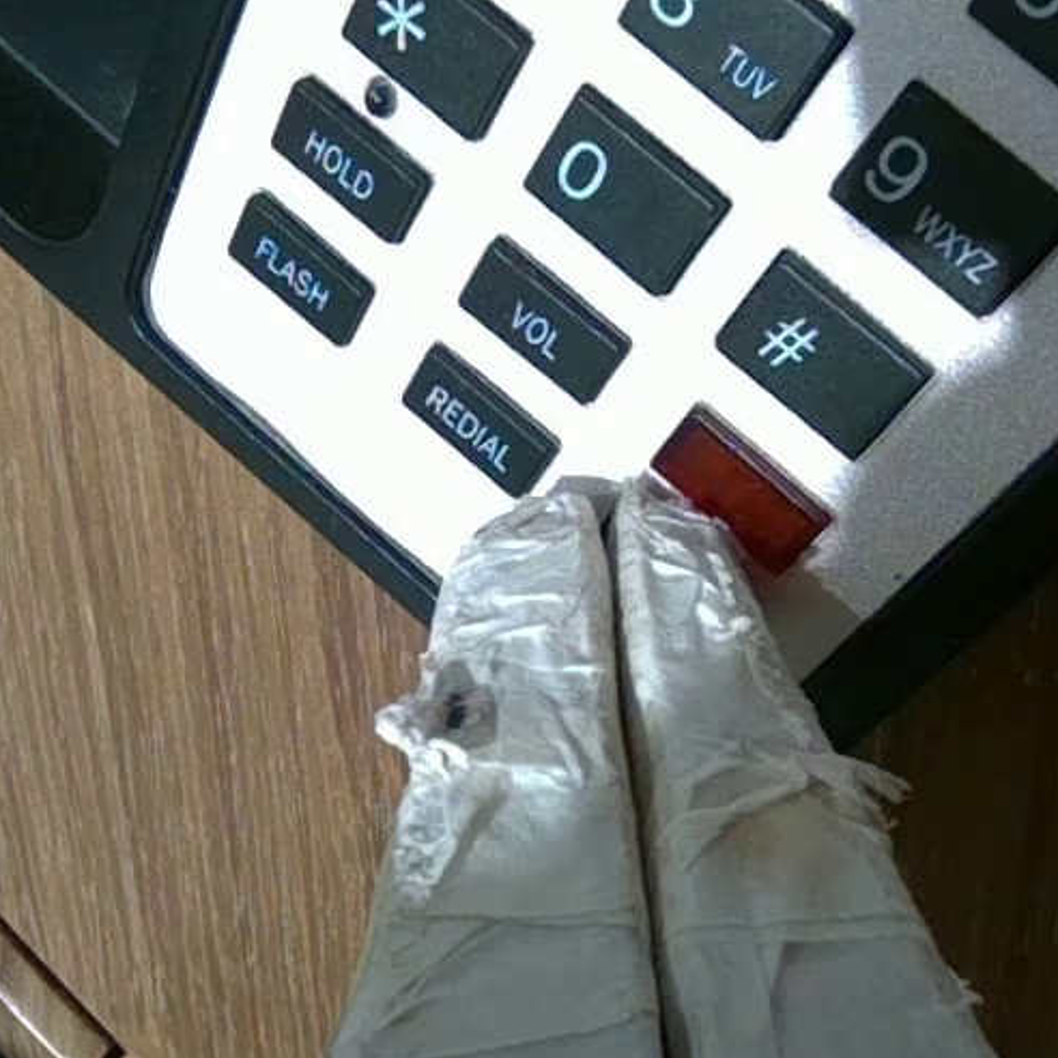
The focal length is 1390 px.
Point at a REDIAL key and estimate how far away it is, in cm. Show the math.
Pixel: (480, 424)
Opposite edges: (417, 370), (540, 474)
Size in the image = √((540 - 417)² + (474 - 370)²) = 161 px
Actual size ≈ 1.5 cm
Depth = focal length · actual size / size in the image = 1390 · 1.5 / 161 = 13.0 cm
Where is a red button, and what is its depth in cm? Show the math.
Pixel: (738, 487)
Opposite edges: (673, 430), (805, 554)
Size in the image = √((805 - 673)² + (554 - 430)²) = 181 px
Actual size ≈ 1.5 cm
Depth = focal length · actual size / size in the image = 1390 · 1.5 / 181 = 11.5 cm
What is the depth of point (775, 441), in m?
0.113
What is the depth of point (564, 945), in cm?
8.8
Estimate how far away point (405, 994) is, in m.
0.087
